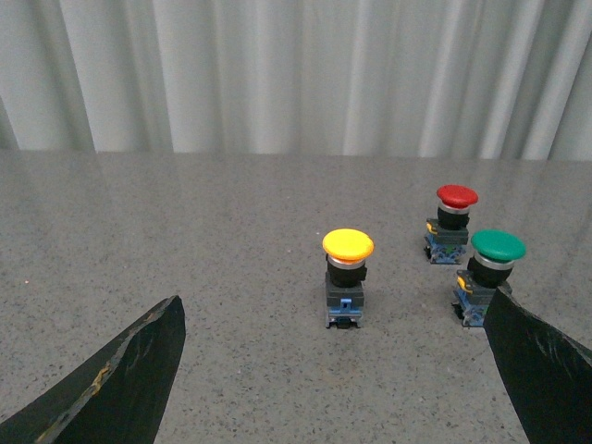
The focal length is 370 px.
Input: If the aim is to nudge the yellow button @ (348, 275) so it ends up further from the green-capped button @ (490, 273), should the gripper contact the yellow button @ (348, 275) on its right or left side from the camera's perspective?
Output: right
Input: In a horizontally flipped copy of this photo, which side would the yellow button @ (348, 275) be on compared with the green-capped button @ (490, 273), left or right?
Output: right
